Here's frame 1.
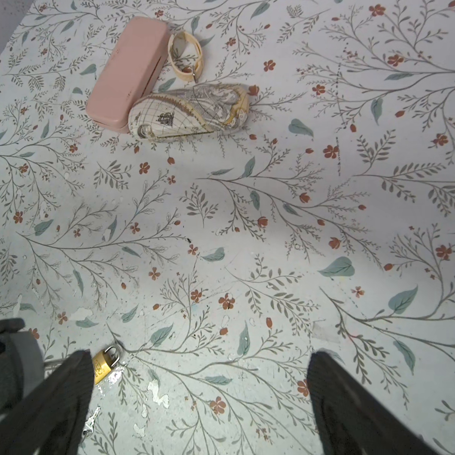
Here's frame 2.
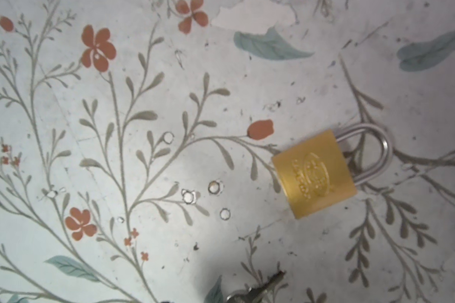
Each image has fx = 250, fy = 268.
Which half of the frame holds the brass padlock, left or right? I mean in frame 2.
Right
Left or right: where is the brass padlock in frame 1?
Left
